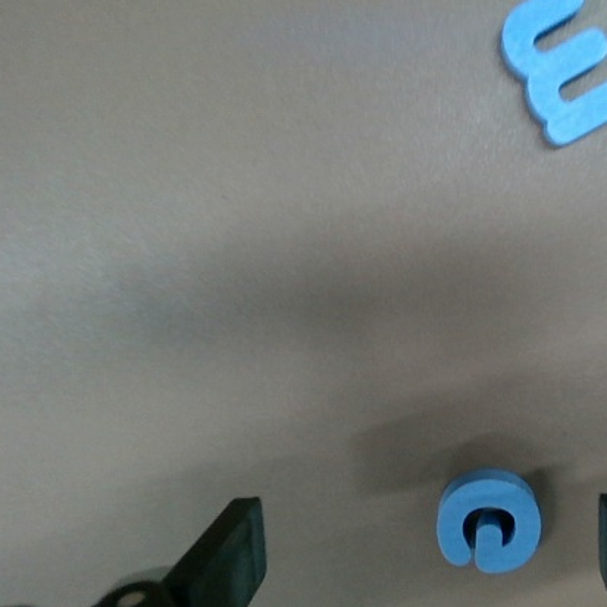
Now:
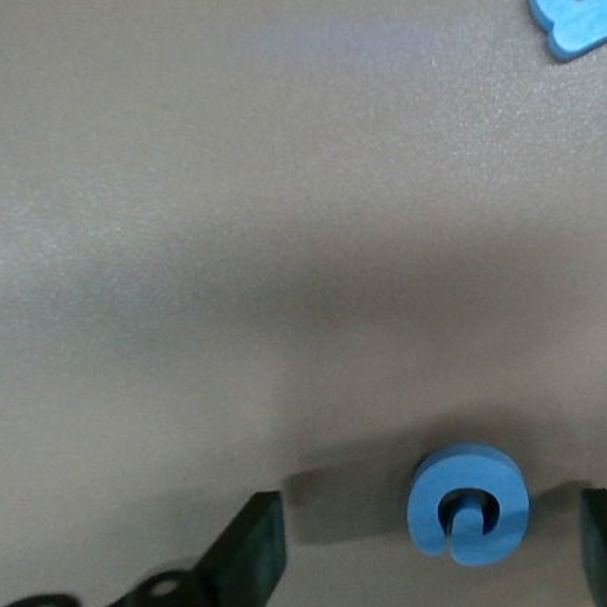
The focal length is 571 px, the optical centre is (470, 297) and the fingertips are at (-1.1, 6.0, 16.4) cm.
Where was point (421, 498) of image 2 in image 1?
[448, 517]
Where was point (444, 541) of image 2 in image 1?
[469, 553]
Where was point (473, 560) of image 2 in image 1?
[495, 569]
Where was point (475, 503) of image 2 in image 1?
[494, 519]
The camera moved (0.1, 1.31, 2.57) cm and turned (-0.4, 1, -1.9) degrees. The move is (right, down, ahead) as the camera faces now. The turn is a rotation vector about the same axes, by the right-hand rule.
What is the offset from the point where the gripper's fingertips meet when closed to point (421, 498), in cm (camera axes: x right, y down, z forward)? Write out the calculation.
In image 1: (448, 517)
Lens distortion: small, but there's too little parallax to triangulate reliably
Estimated depth: about 14.0 cm
Right of the camera = (x - centre x) * depth / focal length = (421 - 470) * 14.0 / 571 = -1.2 cm
Down from the camera = (y - centre y) * depth / focal length = (498 - 297) * 14.0 / 571 = 4.9 cm
Offset = (right, down, depth) - fingertips = (-1.2, 4.9, 14.0) - (-1.1, 6.0, 16.4) = (-0.1, -1.1, -2.4) cm
Would the fingertips close on that exact spot? maybe
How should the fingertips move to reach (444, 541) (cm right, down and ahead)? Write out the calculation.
In image 1: (469, 553)
Lens distortion: small
Corrected for the turn = (469, 553) rotated by (0.4, -1, 1.9) degrees = (451, 548)
Shift in x = 451 - 444 = 7 px, too small to triangulate
Estimated depth: about 14.4 cm
Right of the camera = (x - centre x) * depth / focal length = (444 - 470) * 14.4 / 571 = -0.7 cm
Down from the camera = (y - centre y) * depth / focal length = (541 - 297) * 14.4 / 571 = 6.2 cm
Offset = (right, down, depth) - fingertips = (-0.7, 6.2, 14.4) - (-1.1, 6.0, 16.4) = (0.4, 0.2, -2.0) cm
Would the fingertips close on that exact spot? yes
